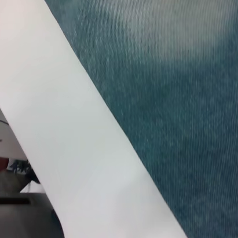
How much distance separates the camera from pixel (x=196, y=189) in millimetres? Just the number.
208
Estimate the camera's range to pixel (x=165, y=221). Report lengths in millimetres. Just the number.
214
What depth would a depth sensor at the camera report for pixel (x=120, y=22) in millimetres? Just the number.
254
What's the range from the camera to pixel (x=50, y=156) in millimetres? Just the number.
266
